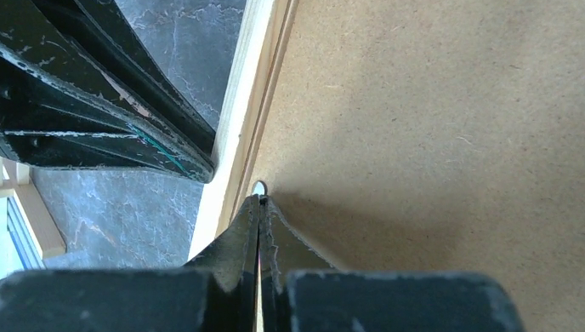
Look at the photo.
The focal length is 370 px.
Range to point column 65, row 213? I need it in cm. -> 36.8
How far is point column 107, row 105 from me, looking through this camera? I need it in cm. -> 12.0
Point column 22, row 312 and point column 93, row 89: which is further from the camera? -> point column 93, row 89
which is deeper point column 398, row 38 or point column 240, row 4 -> point column 240, row 4
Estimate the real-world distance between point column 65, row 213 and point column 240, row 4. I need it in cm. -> 31.9
